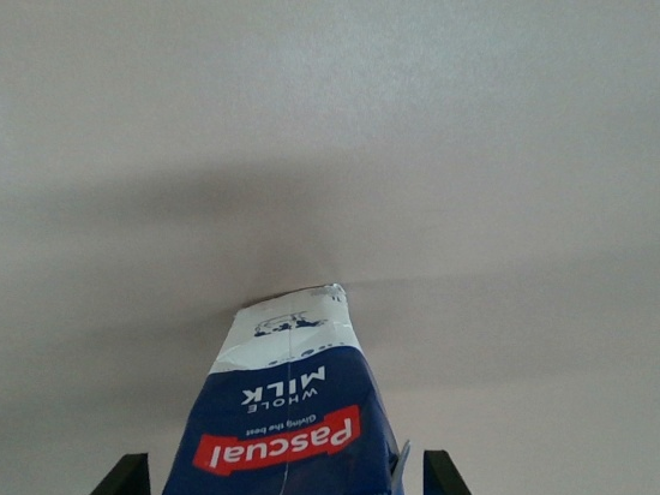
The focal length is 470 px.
Question: Please estimate the fingertips' distance from the dark blue milk carton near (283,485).
Answer: That's about 0.031 m.

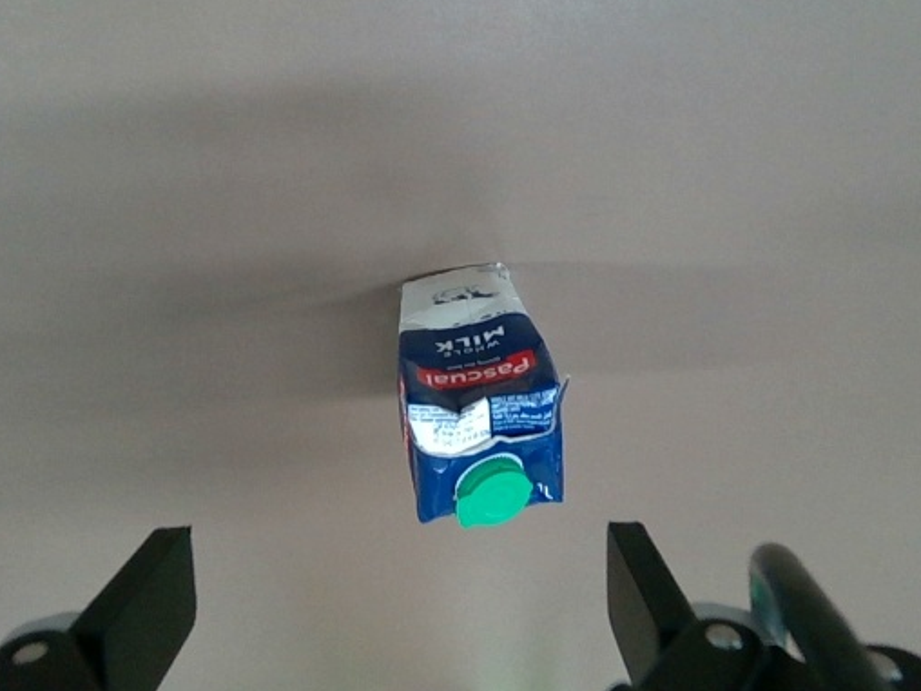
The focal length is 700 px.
Question: Please estimate the fingertips' distance from the dark blue milk carton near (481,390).
Answer: That's about 0.149 m.

